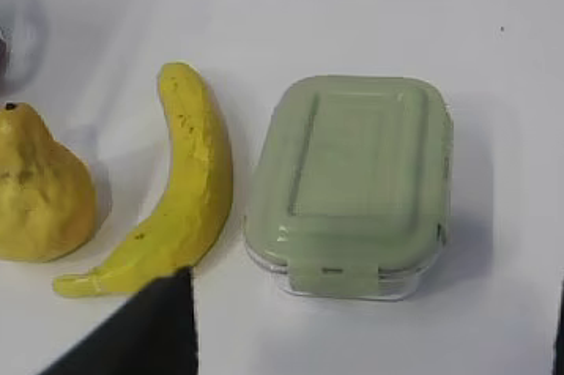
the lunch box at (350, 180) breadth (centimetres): 10.6
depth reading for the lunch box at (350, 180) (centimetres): 41.0
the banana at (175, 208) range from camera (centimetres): 43.4
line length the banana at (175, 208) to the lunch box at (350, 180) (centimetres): 10.3
